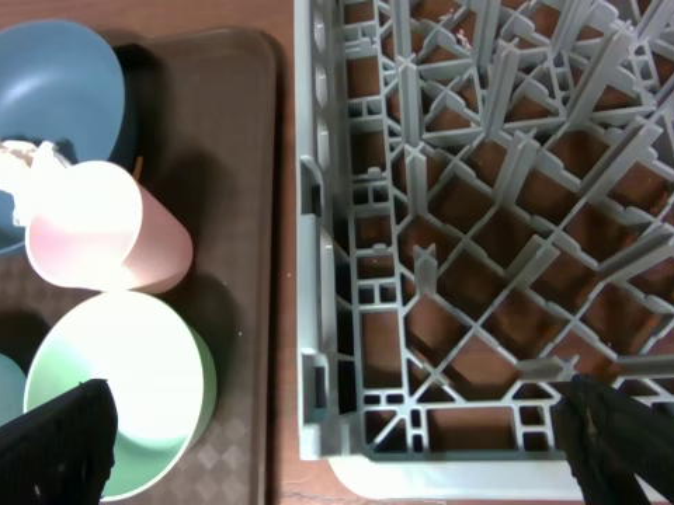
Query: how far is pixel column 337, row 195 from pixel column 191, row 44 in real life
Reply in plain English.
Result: A string stretched from pixel column 191, row 44 to pixel column 337, row 195 would measure 215 millimetres.
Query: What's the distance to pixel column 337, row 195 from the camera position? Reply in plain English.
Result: The range from the camera to pixel column 337, row 195 is 275 millimetres.
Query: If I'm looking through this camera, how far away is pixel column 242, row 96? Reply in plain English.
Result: From the viewpoint of this photo, pixel column 242, row 96 is 364 millimetres away.
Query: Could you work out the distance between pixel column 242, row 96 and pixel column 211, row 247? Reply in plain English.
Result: Going straight from pixel column 242, row 96 to pixel column 211, row 247 covers 127 millimetres.
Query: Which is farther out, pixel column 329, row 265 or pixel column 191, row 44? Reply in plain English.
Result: Out of pixel column 329, row 265 and pixel column 191, row 44, the one further from the camera is pixel column 191, row 44.
